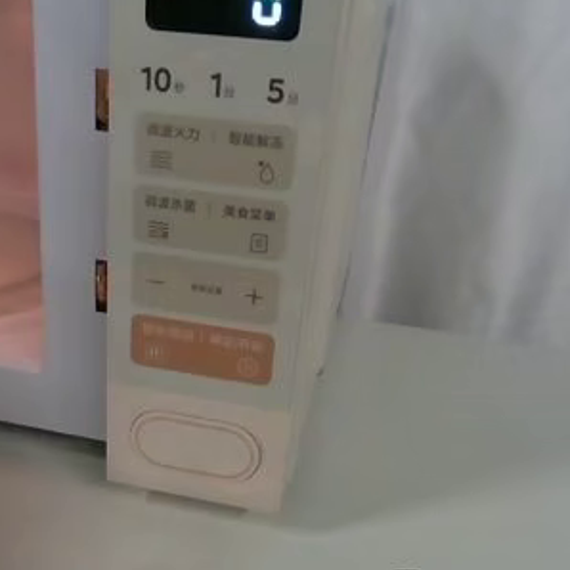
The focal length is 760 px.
Prompt: What is the length of the button at its widest or tallest, whichever is longer?
Response: 5.8 centimeters.

Prompt: Checking: how far is the button from my camera right now?
Response: 32.7 centimeters.

